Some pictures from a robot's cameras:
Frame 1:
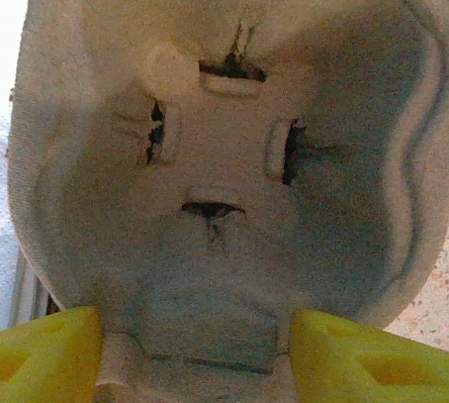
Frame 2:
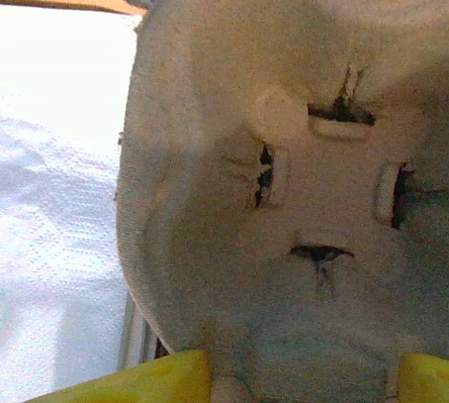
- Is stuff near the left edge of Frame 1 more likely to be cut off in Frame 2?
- No
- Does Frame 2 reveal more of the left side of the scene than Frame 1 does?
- Yes
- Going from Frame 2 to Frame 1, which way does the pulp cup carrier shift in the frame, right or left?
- Left
